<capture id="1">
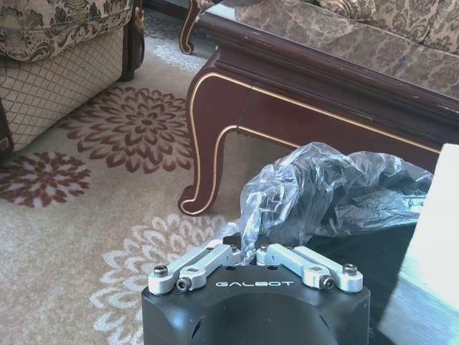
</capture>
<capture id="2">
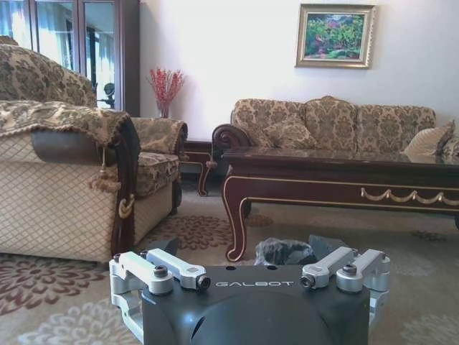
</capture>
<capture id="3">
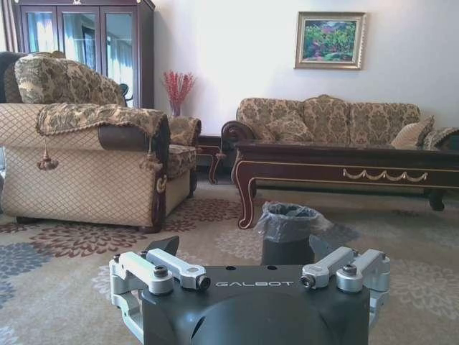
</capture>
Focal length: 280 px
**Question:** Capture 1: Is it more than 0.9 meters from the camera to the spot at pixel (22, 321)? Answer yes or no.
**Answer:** no

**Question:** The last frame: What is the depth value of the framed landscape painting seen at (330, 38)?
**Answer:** 3.293 meters

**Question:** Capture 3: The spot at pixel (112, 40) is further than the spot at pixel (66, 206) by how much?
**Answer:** 1.700 meters

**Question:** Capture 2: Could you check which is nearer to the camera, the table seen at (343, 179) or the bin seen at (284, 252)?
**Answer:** the bin

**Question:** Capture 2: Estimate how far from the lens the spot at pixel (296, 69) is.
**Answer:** 3.070 meters

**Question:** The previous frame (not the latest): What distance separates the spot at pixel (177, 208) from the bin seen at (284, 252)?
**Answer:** 1.372 meters

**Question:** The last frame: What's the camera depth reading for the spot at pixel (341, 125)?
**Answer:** 3.146 meters

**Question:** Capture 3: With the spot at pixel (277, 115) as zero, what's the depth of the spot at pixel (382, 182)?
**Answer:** -1.647 meters

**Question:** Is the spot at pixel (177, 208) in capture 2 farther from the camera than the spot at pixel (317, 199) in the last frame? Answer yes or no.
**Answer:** no

